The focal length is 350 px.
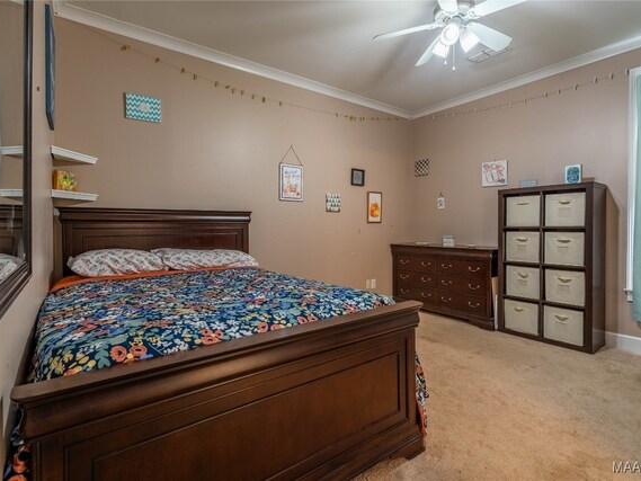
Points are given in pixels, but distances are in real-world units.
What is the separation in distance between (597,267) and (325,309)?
2.90m

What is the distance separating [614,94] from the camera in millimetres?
3119

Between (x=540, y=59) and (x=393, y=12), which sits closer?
(x=393, y=12)

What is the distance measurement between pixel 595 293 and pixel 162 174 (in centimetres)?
400

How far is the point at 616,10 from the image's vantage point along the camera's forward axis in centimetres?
259

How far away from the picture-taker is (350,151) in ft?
14.5

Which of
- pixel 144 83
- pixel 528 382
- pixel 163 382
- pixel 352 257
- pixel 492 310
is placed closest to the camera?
pixel 163 382

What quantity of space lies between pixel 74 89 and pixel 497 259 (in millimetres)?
4237

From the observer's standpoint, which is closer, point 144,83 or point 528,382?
point 528,382

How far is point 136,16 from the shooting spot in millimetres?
2771

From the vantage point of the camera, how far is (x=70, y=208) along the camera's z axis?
269cm

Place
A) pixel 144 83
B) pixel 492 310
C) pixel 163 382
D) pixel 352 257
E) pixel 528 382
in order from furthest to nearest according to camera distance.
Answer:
pixel 352 257 → pixel 492 310 → pixel 144 83 → pixel 528 382 → pixel 163 382

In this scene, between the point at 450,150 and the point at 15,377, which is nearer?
the point at 15,377

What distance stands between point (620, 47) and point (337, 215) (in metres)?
3.10

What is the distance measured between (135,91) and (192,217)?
3.84ft

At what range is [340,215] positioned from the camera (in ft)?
14.2

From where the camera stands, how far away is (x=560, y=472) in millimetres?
1558

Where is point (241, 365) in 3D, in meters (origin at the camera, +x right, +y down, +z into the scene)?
(-0.26, 0.42, 1.15)

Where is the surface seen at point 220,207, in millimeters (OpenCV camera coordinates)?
(-1000, -326, 3459)

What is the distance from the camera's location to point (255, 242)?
12.1ft

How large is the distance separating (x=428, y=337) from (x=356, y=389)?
217 centimetres

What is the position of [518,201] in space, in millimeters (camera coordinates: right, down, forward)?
(1995, -397, 3448)

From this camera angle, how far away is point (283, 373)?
4.12 ft
